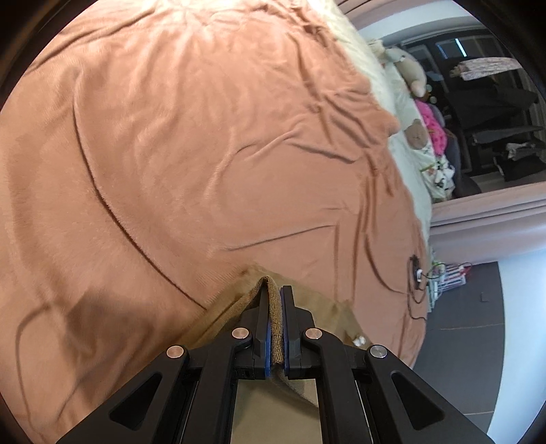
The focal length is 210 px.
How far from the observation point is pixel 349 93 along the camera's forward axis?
0.40 metres

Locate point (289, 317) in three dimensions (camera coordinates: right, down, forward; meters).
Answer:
(0.007, 0.036, 0.088)

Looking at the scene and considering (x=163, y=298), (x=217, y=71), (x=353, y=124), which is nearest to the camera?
(x=163, y=298)

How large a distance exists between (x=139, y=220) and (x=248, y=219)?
0.10 metres

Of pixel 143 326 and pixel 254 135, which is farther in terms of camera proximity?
pixel 254 135

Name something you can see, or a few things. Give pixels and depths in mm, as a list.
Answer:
- olive-tan small garment [324,307]: 230 mm

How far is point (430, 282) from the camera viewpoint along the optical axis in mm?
1197

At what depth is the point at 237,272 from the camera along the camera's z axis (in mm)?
171

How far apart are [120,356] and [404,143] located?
128.0cm

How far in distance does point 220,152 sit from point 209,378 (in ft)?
0.58

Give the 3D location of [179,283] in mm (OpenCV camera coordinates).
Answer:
(-66, 33, 135)

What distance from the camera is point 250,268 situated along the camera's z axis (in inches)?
6.75

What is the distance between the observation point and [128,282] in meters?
0.11

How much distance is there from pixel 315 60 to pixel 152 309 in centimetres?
48.5

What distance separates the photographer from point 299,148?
26.2 centimetres

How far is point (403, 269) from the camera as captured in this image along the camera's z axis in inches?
18.54

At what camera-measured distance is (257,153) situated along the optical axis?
0.21m
